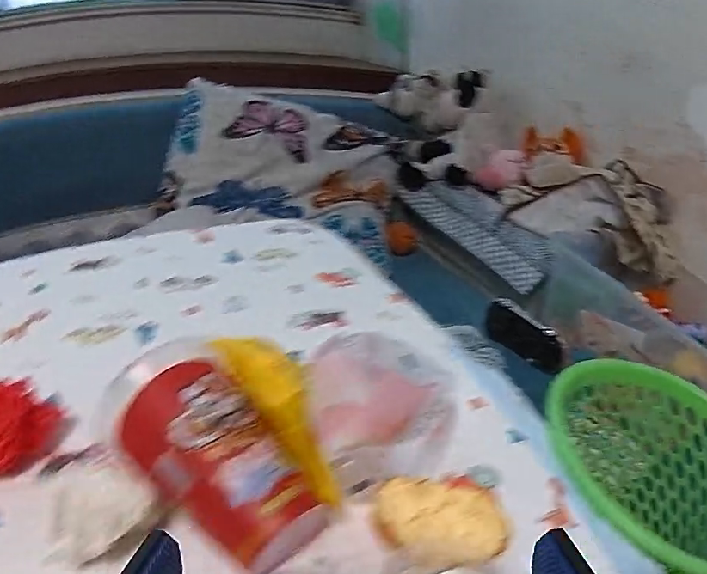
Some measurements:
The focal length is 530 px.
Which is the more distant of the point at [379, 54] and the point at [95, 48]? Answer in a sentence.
Between the point at [95, 48] and the point at [379, 54], the one that lies farther from the camera is the point at [379, 54].

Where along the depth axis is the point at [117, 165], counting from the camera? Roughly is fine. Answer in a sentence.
The photo places the point at [117, 165] at a depth of 1.2 metres.

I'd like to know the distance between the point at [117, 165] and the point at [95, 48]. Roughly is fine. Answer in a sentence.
The actual distance between the point at [117, 165] and the point at [95, 48] is close to 0.8 metres.

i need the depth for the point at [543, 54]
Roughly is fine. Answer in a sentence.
The distance from the camera to the point at [543, 54] is 1.3 metres.

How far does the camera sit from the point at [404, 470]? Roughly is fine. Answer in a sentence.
The camera sees the point at [404, 470] at a depth of 0.3 metres.

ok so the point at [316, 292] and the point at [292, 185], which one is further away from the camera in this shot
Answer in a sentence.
Of the point at [316, 292] and the point at [292, 185], the one farther from the camera is the point at [292, 185].

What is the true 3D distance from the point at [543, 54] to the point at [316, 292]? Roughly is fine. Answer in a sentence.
distance from the point at [543, 54] to the point at [316, 292] is roughly 1.1 metres

